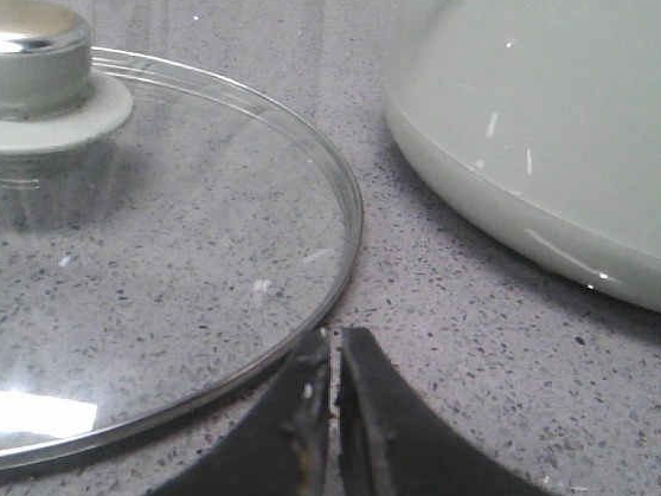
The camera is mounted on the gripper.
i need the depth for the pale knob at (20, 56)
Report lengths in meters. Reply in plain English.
The pale knob at (20, 56) is at a depth of 0.177 metres.
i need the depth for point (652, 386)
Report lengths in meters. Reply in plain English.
Point (652, 386) is at a depth of 0.193 metres.
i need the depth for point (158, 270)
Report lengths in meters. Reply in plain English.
Point (158, 270) is at a depth of 0.199 metres.
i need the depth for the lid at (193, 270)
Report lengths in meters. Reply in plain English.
The lid at (193, 270) is at a depth of 0.202 metres.
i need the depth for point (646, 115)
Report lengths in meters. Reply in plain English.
Point (646, 115) is at a depth of 0.166 metres.
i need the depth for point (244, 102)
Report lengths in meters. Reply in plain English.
Point (244, 102) is at a depth of 0.320 metres.
